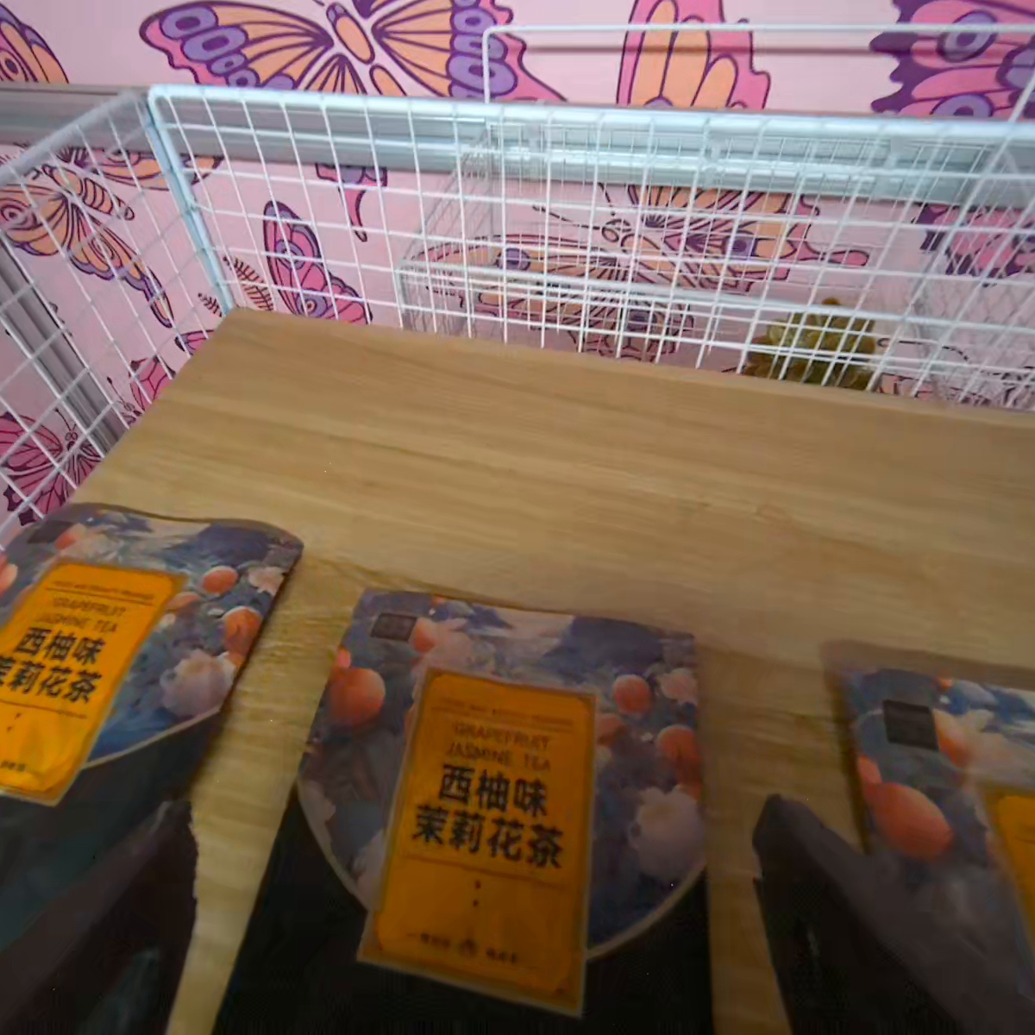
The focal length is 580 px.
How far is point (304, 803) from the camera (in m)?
0.115
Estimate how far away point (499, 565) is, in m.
0.149
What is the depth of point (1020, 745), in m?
0.116
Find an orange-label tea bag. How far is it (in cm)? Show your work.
Position in the image: (481, 914)
Endpoints: (393, 811), (589, 856)
Span in pixels = √((589 - 393)² + (856 - 811)²) = 201 px
Actual span ≈ 3.7 cm
Depth = focal length × actual span / span in pixels = 580 × 3.7 / 201 = 10.7 cm
